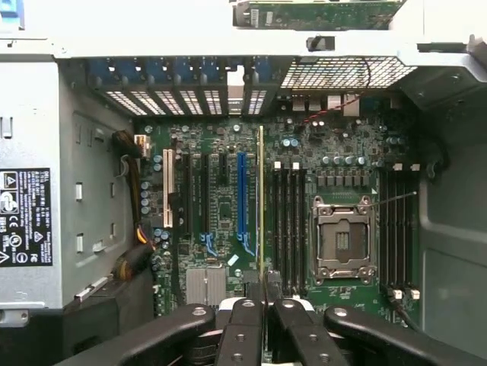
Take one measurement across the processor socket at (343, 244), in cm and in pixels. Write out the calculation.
Physical span ≈ 8.4 cm
Edges: (343, 204), (343, 277)
Apparent span = 277 - 204 = 73 px
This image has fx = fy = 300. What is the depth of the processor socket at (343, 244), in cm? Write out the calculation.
Distance = focal length · physical span / apparent span = 300 · 8.4 / 73 = 34.5 cm
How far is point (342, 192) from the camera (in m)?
0.347
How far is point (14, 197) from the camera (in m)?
0.194
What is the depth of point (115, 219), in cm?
28.9
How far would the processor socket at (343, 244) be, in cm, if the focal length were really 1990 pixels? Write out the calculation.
Distance = focal length · physical span / apparent span = 1990 · 8.4 / 73 = 229.0 cm
